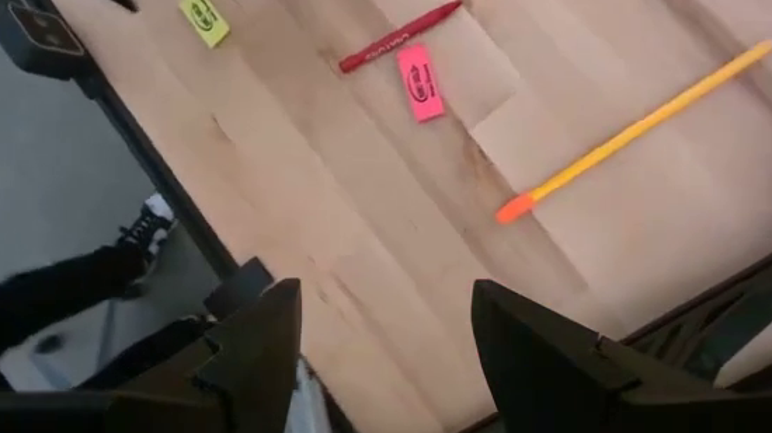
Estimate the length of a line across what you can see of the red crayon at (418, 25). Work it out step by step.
Actual size ≈ 8.9 cm
Endpoints: (340, 69), (461, 1)
Size in pixels = √((461 - 340)² + (69 - 1)²) = 139 px
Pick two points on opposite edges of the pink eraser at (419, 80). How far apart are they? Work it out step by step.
Actual size ≈ 5.0 cm
Endpoints: (408, 46), (431, 118)
Size in pixels = √((431 - 408)² + (118 - 46)²) = 76 px
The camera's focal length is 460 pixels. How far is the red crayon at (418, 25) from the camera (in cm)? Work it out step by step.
Depth = focal length × actual size / size in pixels = 460 × 8.9 / 139 = 29.5 cm
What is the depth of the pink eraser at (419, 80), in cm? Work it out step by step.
Depth = focal length × actual size / size in pixels = 460 × 5.0 / 76 = 30.3 cm
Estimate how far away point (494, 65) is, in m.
0.29
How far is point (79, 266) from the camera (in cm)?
109.8
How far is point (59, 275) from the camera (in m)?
1.02
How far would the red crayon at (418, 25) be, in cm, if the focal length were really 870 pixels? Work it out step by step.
Depth = focal length × actual size / size in pixels = 870 × 8.9 / 139 = 55.7 cm
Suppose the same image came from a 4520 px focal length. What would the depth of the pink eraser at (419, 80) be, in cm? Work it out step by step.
Depth = focal length × actual size / size in pixels = 4520 × 5.0 / 76 = 297.4 cm
